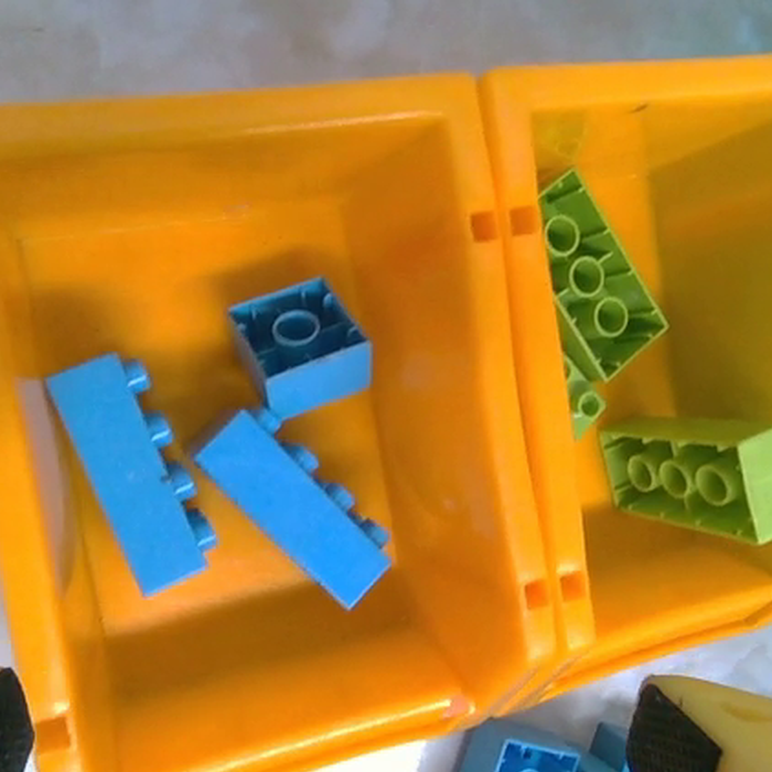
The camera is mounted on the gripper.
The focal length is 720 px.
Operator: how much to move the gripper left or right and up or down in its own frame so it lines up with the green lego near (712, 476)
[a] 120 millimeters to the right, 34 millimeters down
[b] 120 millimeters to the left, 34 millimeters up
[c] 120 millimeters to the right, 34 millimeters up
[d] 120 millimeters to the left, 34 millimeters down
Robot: a
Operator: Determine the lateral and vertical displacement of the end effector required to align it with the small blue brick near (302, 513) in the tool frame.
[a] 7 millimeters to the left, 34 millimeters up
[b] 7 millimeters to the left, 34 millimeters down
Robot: b
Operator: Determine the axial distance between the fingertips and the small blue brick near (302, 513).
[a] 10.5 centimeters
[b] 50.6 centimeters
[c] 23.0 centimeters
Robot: a
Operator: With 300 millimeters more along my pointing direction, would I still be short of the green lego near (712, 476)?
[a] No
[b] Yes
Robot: a
